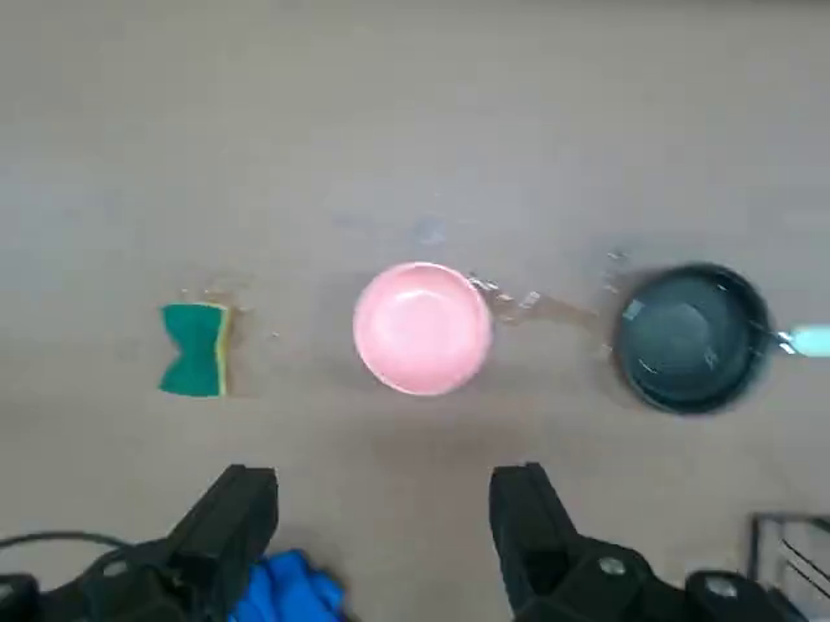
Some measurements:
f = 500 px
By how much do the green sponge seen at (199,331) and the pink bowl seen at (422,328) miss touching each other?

14.4 centimetres

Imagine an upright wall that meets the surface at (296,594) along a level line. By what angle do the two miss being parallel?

77°

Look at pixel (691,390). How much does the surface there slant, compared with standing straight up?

64°

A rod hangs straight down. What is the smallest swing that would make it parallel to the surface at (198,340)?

89°

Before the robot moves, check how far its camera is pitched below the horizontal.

86°

